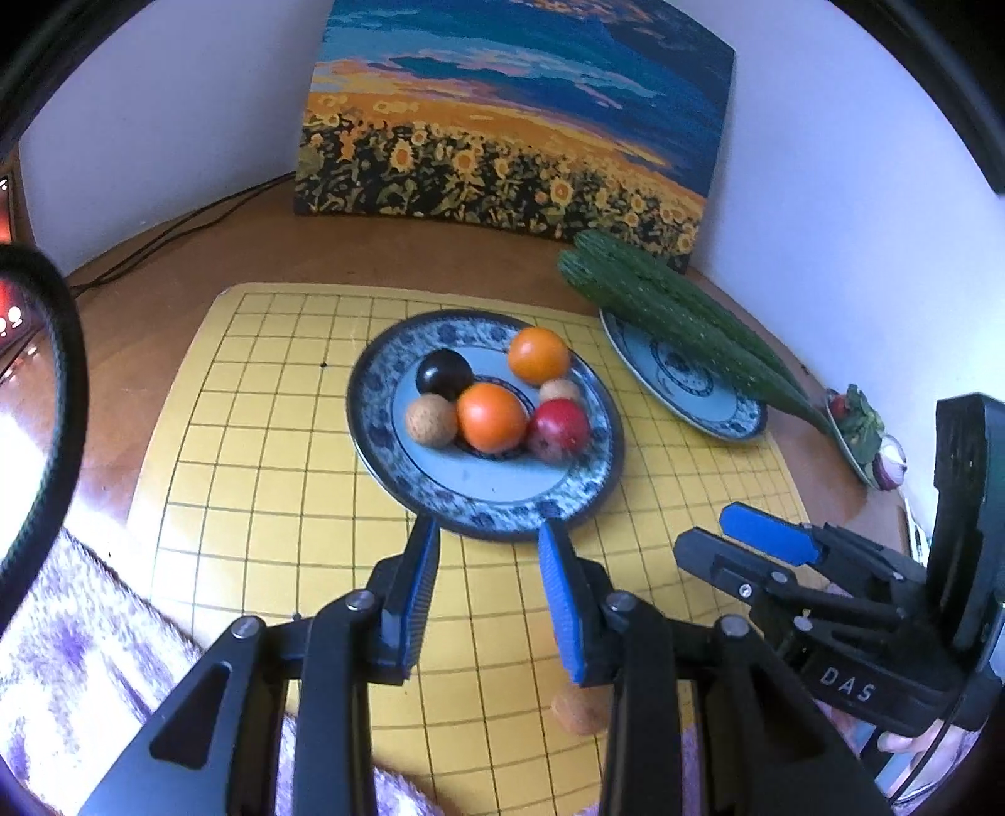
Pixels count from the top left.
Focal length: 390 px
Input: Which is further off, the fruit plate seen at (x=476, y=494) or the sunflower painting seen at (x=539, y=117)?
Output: I'd go with the sunflower painting.
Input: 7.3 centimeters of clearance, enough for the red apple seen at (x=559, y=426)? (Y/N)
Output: Y
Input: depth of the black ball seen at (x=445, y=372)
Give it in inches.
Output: Estimated at 7.3 inches.
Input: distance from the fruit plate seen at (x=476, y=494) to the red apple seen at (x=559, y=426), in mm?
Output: Approximately 49 millimeters.
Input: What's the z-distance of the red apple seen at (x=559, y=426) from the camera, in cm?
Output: I'd estimate 17.6 centimeters.
